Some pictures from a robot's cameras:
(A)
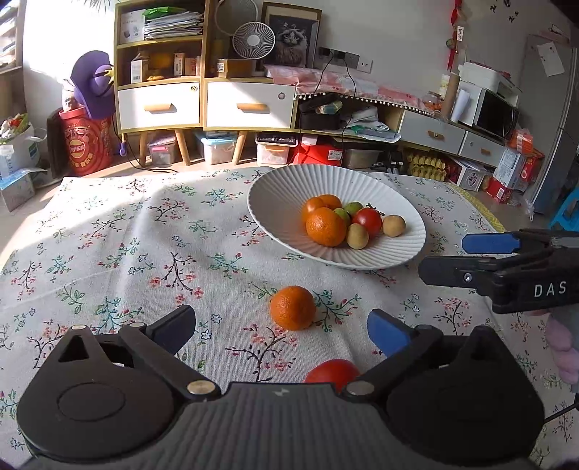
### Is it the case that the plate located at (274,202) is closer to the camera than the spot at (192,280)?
no

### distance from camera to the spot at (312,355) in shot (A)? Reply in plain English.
Roughly 19.5 centimetres from the viewpoint.

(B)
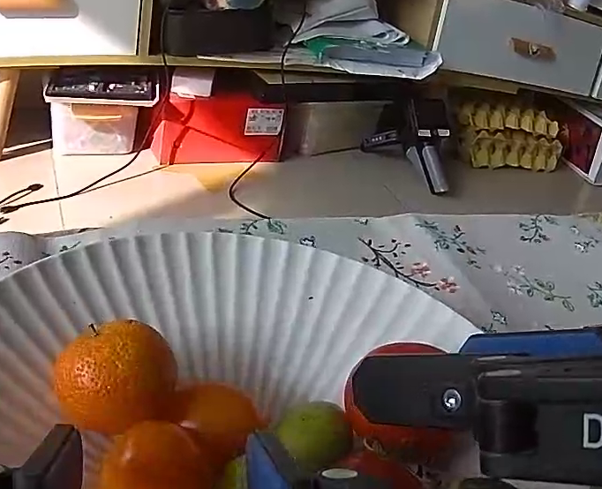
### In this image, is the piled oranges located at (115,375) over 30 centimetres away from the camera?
no

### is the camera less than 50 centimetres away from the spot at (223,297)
yes

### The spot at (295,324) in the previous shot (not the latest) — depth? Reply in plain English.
The camera is 20.0 centimetres from the spot at (295,324) in the previous shot (not the latest).

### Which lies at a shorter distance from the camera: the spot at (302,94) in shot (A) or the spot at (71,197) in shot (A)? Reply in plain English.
The spot at (71,197) in shot (A) sits closer.

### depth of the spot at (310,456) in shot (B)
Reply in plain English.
Roughly 18.1 centimetres from the viewpoint.

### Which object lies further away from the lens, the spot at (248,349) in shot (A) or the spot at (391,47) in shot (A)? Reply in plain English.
The spot at (391,47) in shot (A) lies farther out.

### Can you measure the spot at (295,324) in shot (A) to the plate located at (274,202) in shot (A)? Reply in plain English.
Around 15.5 centimetres, point to point.

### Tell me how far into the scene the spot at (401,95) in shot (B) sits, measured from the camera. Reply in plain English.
120.0 centimetres from the camera.

